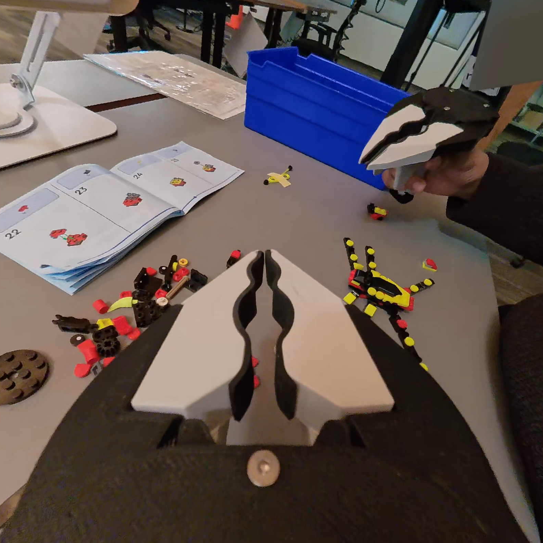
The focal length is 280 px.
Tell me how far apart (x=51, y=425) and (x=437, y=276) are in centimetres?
38.0

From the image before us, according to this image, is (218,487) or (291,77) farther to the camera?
(291,77)

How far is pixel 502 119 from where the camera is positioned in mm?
2037

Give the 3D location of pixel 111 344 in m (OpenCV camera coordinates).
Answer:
(-0.103, 0.047, 0.175)

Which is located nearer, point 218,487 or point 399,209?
point 218,487

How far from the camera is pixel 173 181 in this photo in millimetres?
318

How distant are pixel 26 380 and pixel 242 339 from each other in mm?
157

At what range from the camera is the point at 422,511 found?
0.144 ft

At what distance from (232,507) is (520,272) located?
249.5 centimetres

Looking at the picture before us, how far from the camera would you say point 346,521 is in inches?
1.68

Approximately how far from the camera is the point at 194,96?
1.713 feet

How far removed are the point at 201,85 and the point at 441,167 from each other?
49.1 centimetres

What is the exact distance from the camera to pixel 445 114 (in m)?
0.288

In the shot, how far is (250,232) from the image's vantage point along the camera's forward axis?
0.988 ft

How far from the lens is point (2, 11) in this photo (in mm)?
2613

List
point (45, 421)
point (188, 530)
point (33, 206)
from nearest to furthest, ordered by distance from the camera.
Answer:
point (188, 530) → point (45, 421) → point (33, 206)

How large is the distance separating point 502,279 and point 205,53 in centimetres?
311.2

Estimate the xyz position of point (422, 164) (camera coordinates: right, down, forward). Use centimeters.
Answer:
(16.3, -11.6, 30.6)

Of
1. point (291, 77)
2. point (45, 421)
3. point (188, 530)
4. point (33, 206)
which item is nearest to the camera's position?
point (188, 530)

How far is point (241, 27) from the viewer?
270.3 centimetres

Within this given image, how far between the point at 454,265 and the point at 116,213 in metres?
0.399

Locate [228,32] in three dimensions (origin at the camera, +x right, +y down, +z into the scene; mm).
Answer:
(-640, -3516, 4181)

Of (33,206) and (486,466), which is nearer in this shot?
(486,466)
